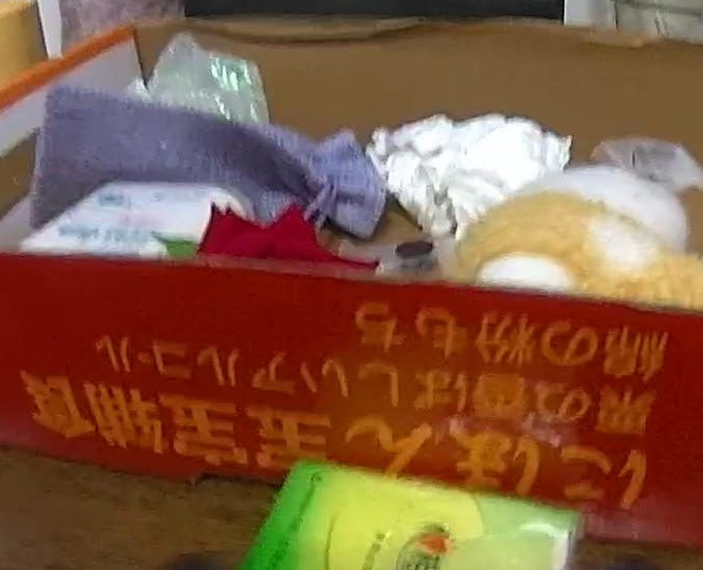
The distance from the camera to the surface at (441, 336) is 144 millimetres.
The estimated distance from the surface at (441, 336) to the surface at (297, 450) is 50 millimetres.
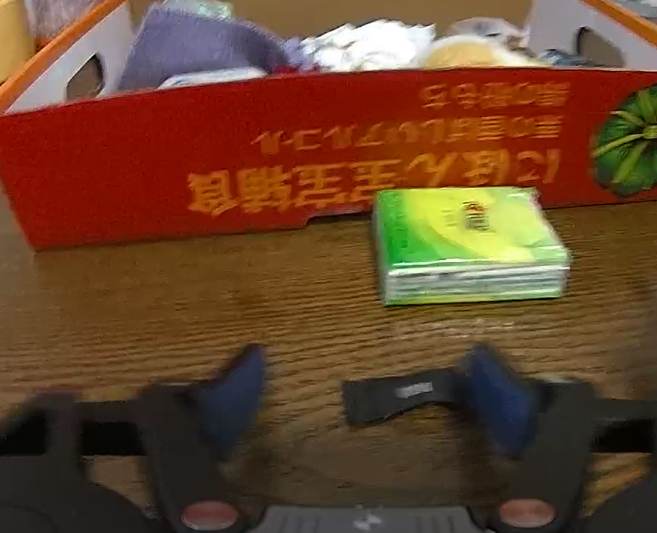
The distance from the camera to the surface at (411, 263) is 181 millimetres.
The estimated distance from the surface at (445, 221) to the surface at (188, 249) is 107 millimetres.
